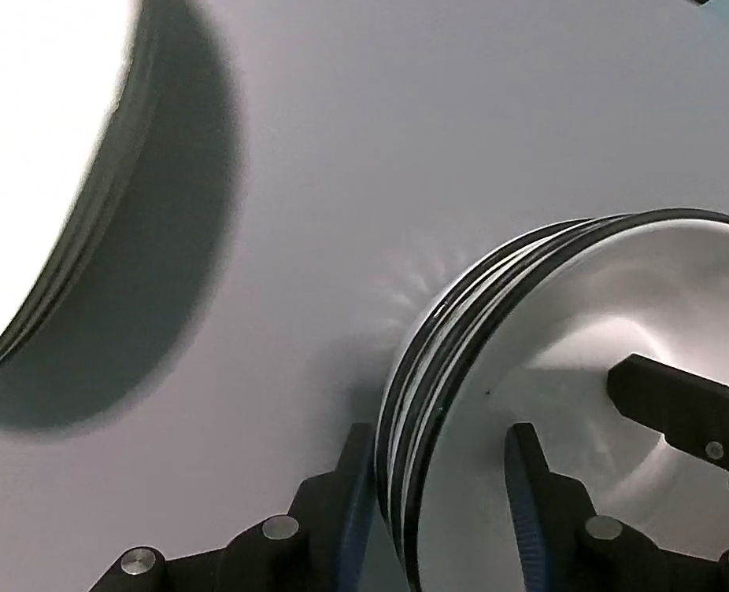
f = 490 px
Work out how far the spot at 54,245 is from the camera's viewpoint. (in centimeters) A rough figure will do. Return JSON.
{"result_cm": 9}

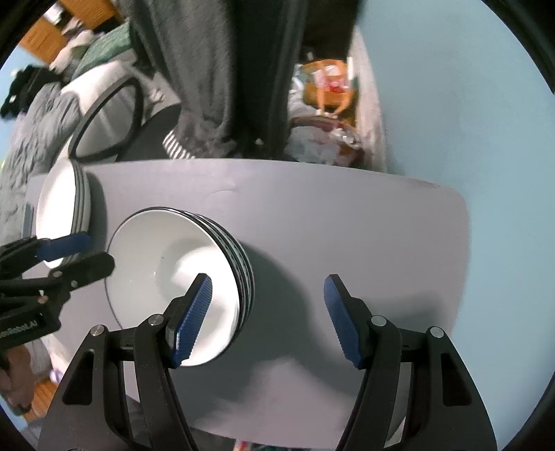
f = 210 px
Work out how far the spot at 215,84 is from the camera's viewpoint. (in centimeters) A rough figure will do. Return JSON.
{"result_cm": 28}

